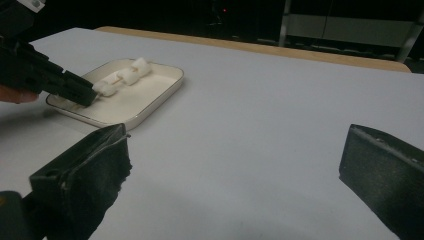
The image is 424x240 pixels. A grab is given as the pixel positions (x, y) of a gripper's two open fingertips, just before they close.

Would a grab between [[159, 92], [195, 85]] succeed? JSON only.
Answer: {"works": true}

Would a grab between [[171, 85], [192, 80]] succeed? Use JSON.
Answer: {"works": true}

